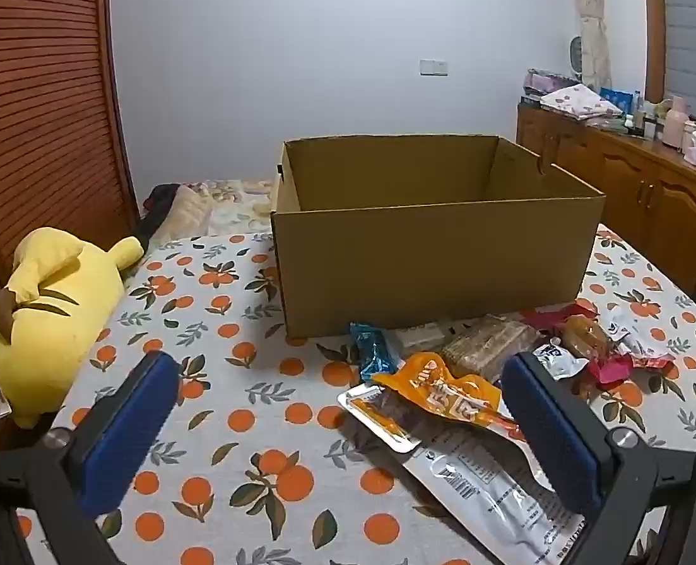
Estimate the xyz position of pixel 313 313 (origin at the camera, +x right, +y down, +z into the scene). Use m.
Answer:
(-0.029, 0.026, 0.327)

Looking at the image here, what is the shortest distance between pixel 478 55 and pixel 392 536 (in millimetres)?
2396

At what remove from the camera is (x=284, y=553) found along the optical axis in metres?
0.183

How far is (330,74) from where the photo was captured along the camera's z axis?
1914 mm

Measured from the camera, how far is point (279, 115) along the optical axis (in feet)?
6.578

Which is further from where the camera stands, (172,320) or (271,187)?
(271,187)

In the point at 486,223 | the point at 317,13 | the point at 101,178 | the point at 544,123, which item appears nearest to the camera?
the point at 486,223

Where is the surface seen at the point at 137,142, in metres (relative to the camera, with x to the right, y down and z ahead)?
(-1.254, -0.805, 1.946)

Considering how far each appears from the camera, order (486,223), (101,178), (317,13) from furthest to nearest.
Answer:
1. (317,13)
2. (101,178)
3. (486,223)

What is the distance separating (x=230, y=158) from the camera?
209.9 centimetres

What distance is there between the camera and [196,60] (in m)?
1.754

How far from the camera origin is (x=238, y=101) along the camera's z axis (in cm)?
192.5

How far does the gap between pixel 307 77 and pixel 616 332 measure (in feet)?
6.689

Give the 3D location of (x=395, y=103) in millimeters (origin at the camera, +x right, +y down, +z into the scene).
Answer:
(277, -1023, 2046)

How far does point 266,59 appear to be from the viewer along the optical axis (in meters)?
1.814

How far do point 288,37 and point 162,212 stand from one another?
132.9cm

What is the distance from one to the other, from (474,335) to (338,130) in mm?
2018

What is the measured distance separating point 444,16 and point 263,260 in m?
2.076

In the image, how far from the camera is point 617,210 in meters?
1.432

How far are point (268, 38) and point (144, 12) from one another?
2.472ft

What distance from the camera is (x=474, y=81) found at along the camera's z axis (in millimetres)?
2012

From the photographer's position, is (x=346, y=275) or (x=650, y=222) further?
(x=650, y=222)

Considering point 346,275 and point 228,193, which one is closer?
point 346,275
